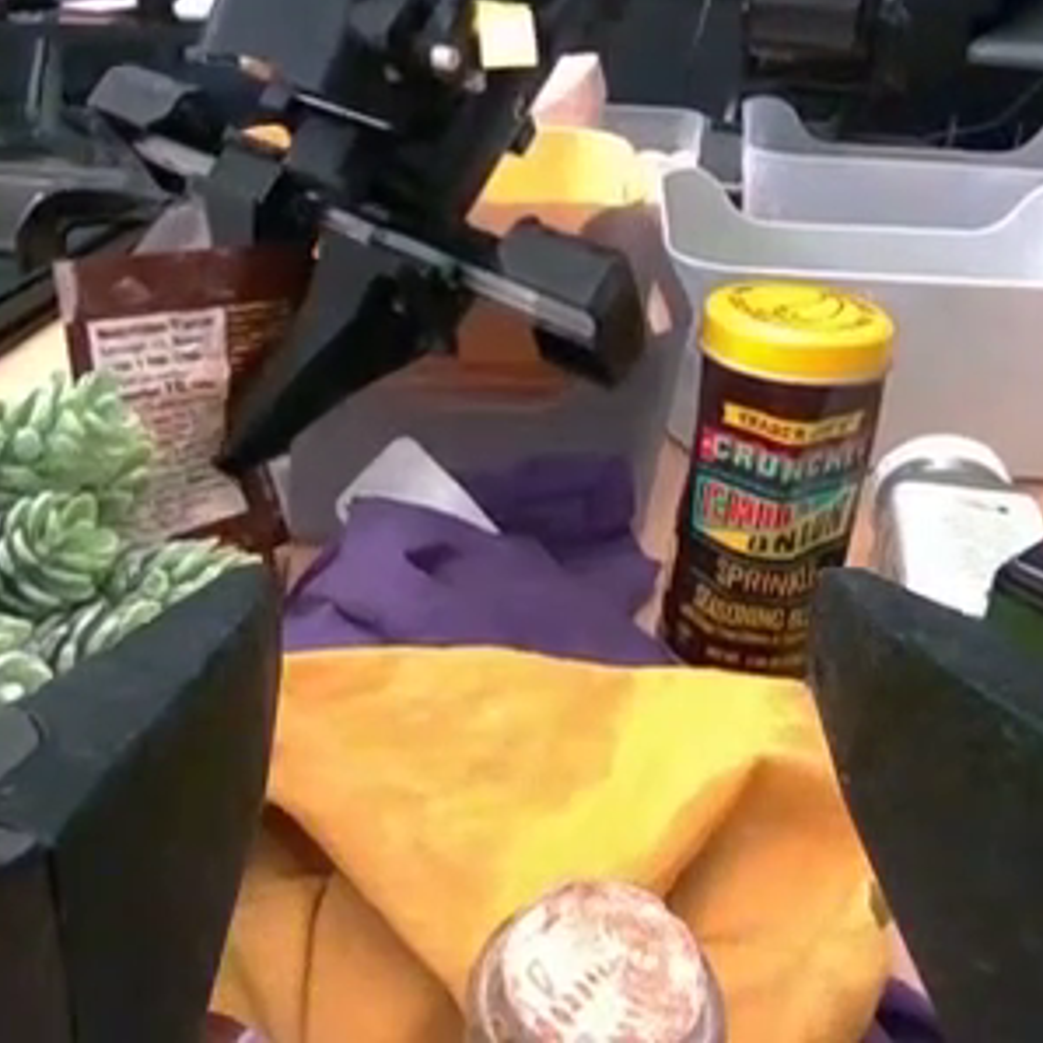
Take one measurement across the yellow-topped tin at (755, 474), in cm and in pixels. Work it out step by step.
Real size ≈ 4.4 cm
Opposite edges: (692, 465), (858, 489)
Apparent size = √((858 - 692)² + (489 - 465)²) = 168 px
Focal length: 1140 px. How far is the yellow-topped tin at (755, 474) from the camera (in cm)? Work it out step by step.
Distance from the camera = focal length × real size / apparent size = 1140 × 4.4 / 168 = 29.9 cm
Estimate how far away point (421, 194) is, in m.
0.314
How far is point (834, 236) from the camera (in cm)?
53.8
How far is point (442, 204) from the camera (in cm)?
31.5
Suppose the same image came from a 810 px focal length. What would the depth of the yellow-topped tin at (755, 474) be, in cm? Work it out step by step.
Distance from the camera = focal length × real size / apparent size = 810 × 4.4 / 168 = 21.2 cm
